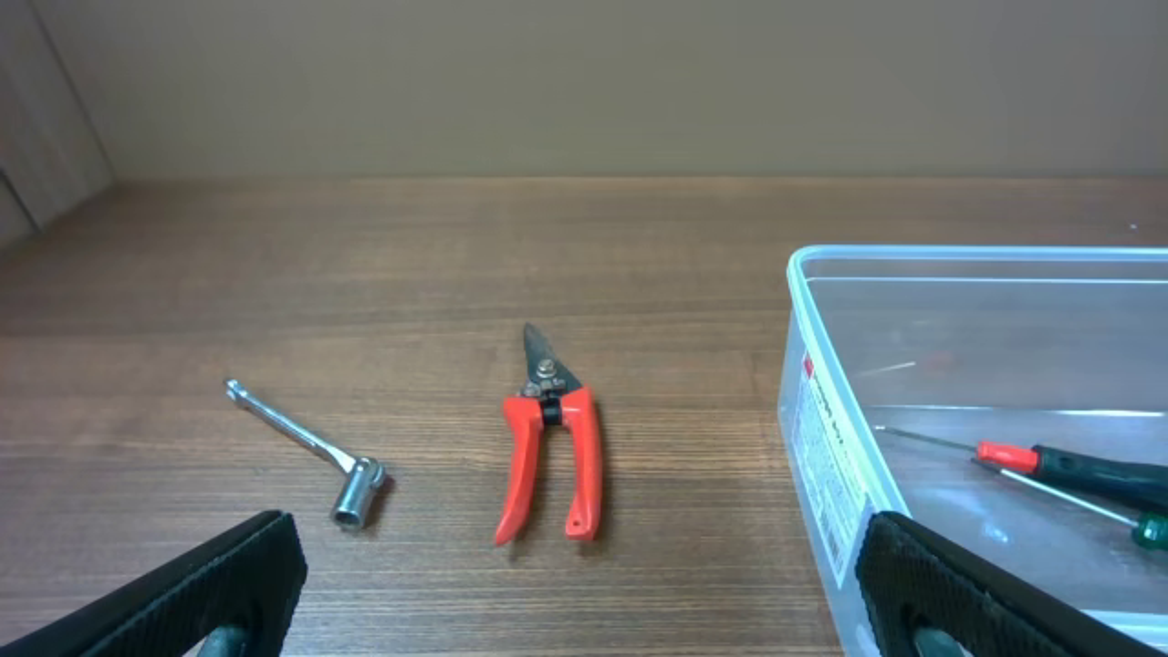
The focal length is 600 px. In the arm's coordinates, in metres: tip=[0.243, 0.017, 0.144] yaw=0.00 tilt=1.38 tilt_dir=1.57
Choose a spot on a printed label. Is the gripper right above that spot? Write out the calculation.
Printed label: pixel (833, 482)
Going straight down, the gripper lands: below the image
Error right in the image: about 0.087 m
Error up in the image: about 0.081 m
Image right, in the arm's axes = (cos(yaw), sin(yaw)) = (cos(0.00), sin(0.00)) = (1.000, 0.000)
Image up, in the arm's axes = (-sin(yaw), cos(yaw)) = (0.000, 1.000)
Move = error right * image right + error up * image up = 0.087 * (1.000, 0.000) + 0.081 * (0.000, 1.000) = (0.087, 0.081) m
Target = tip + move = (0.243, 0.017) + (0.087, 0.081) = (0.330, 0.098) m
Length of the move = sqrt(0.087^2 + 0.081^2) = 0.119 m
Lined up (within 0.02 m)? 0.119 >= 0.02, so no
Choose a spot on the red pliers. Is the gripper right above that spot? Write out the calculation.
Red pliers: pixel (553, 402)
Going straight down, the gripper lands: below the image
Error right in the image: about -0.022 m
Error up in the image: about 0.189 m
Image right, in the arm's axes = (cos(yaw), sin(yaw)) = (cos(0.00), sin(0.00)) = (1.000, 0.000)
Image up, in the arm's axes = (-sin(yaw), cos(yaw)) = (0.000, 1.000)
Move = error right * image right + error up * image up = -0.022 * (1.000, 0.000) + 0.189 * (0.000, 1.000) = (-0.022, 0.189) m
Target = tip + move = (0.243, 0.017) + (-0.022, 0.189) = (0.221, 0.206) m
Length of the move = sqrt((-0.022)^2 + 0.189^2) = 0.190 m
Lined up (within 0.02 m)? 0.190 >= 0.02, so no
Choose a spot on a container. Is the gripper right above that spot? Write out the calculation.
Container: pixel (968, 345)
Going straight down, the gripper lands: below the image
Error right in the image: about 0.198 m
Error up in the image: about 0.186 m
Image right, in the arm's axes = (cos(yaw), sin(yaw)) = (cos(0.00), sin(0.00)) = (1.000, 0.000)
Image up, in the arm's axes = (-sin(yaw), cos(yaw)) = (0.000, 1.000)
Move = error right * image right + error up * image up = 0.198 * (1.000, 0.000) + 0.186 * (0.000, 1.000) = (0.198, 0.186) m
Target = tip + move = (0.243, 0.017) + (0.198, 0.186) = (0.441, 0.203) m
Length of the move = sqrt(0.198^2 + 0.186^2) = 0.272 m
Lined up (within 0.02 m)? 0.272 >= 0.02, so no
